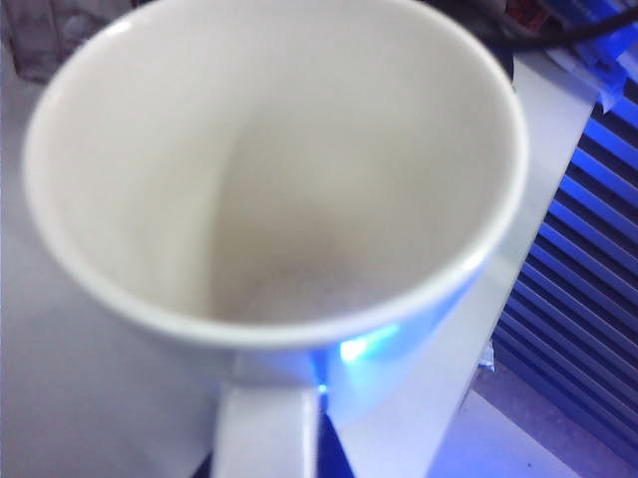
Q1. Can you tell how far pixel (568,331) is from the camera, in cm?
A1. 95.5 centimeters.

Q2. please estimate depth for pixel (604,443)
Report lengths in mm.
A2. 1063 millimeters.

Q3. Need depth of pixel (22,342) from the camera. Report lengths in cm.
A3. 15.8 centimeters.

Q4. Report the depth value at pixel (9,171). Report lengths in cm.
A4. 19.2 centimeters.

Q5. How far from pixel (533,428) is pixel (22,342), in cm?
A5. 113.1 centimeters.

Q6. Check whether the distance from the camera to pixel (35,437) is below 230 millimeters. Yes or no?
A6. Yes.

